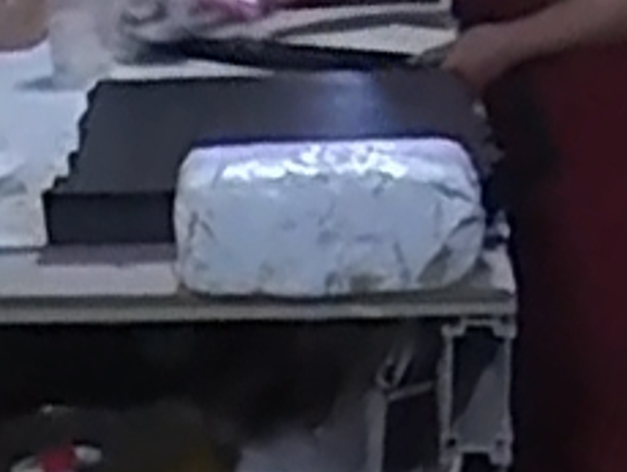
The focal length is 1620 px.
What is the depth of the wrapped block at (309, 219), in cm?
135.4
